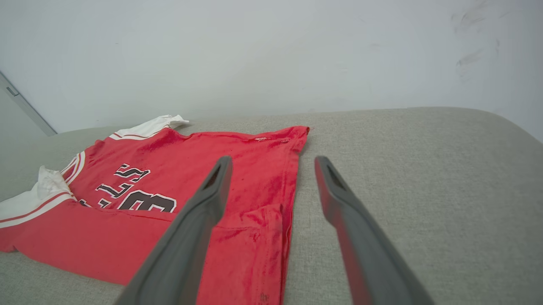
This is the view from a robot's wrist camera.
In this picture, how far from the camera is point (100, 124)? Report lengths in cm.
About 76.1 cm
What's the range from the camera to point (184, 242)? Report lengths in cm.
About 6.3 cm
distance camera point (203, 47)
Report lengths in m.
About 0.512 m
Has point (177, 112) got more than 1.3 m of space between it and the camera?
No
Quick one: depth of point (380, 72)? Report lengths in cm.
About 48.3 cm
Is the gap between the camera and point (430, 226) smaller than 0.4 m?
Yes
